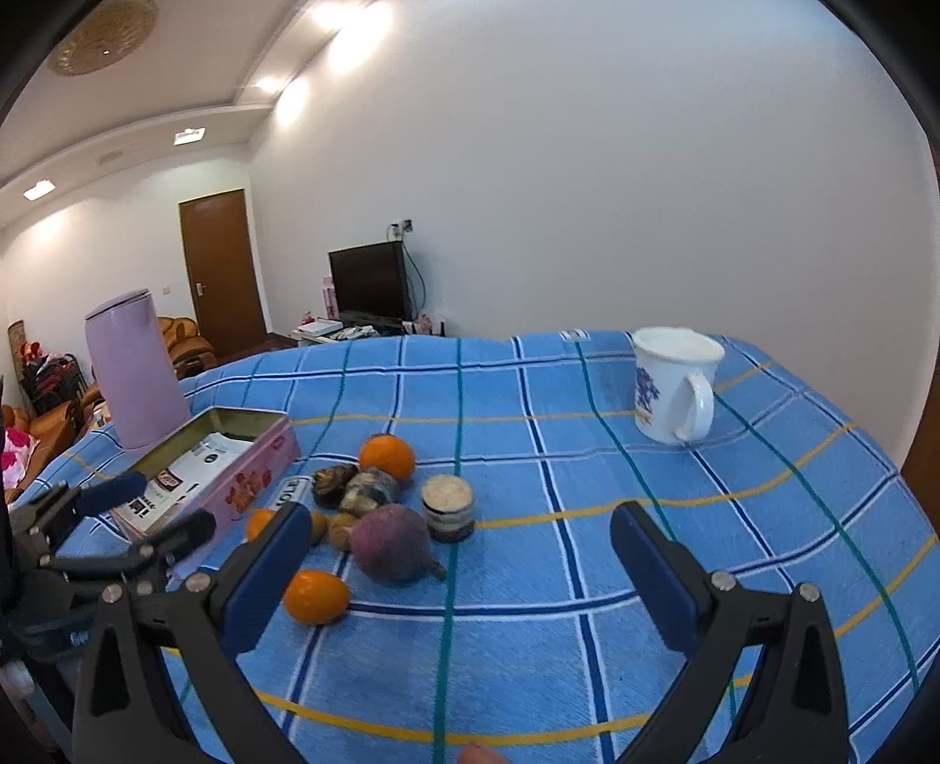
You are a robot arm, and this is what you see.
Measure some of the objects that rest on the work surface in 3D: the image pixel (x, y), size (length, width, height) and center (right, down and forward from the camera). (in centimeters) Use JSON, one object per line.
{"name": "purple round vegetable", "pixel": [390, 544], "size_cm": [4.9, 3.0, 4.3], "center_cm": [-4.4, 10.4, 19.6]}

